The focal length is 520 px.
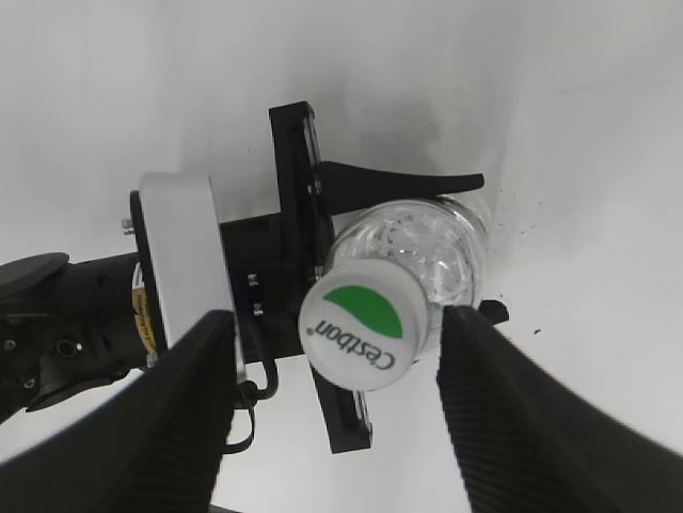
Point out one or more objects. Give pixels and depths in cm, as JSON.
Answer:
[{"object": "cap", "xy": [368, 335], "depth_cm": 12.3}]

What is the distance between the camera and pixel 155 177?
6.45 inches

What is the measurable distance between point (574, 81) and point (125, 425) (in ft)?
0.856

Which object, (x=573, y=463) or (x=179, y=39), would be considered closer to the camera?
(x=573, y=463)

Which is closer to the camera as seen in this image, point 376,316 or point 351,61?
point 376,316

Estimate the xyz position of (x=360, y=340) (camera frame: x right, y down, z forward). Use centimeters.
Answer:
(0.4, 2.4, 12.4)

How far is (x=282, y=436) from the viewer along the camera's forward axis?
0.347 meters

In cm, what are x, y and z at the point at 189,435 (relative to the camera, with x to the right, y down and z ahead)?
(-2.6, 3.3, 8.8)

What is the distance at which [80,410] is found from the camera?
38.9 cm

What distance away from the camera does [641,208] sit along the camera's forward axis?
0.266 meters

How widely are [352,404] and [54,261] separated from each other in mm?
161

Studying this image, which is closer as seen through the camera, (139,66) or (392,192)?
(392,192)

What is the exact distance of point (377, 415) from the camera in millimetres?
326

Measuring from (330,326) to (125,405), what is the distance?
54mm

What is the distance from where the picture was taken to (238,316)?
211mm

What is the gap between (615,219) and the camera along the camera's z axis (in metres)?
0.270

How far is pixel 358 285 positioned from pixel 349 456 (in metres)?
0.248

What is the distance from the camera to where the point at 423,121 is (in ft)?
0.945
